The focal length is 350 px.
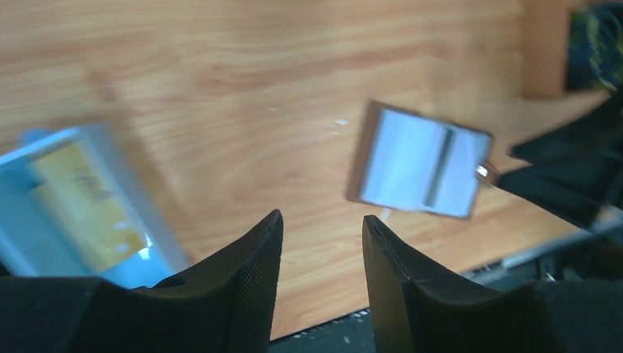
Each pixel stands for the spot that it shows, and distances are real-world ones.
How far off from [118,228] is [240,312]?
272 mm

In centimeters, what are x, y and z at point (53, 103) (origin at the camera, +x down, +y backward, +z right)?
(-5.8, -27.9, -20.4)

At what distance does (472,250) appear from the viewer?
1.374ft

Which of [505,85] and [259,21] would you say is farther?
[505,85]

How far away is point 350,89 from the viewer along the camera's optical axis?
13.28 inches

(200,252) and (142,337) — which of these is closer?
(142,337)

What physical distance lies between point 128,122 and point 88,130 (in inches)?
1.82

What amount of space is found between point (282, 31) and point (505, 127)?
275mm

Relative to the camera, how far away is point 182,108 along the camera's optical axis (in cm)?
30.4

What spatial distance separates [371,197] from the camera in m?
0.35

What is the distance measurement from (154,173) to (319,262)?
18.4cm

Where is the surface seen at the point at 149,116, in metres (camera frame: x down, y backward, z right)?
(-0.051, -0.298, -0.137)

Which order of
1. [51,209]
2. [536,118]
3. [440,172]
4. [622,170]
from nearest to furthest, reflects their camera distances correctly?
[622,170]
[51,209]
[440,172]
[536,118]

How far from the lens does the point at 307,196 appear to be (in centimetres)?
35.0

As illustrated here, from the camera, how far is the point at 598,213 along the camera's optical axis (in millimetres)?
256

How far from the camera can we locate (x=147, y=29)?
0.28m

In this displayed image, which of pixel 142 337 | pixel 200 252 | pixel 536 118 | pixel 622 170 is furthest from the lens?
pixel 536 118

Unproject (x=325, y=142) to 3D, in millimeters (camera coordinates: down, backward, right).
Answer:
(-34, -343, 14)

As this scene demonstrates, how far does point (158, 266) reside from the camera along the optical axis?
32.3 centimetres

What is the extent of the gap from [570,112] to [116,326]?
51.6cm

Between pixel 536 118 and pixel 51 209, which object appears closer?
pixel 51 209

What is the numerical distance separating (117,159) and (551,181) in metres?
0.35

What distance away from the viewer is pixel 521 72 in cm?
38.3
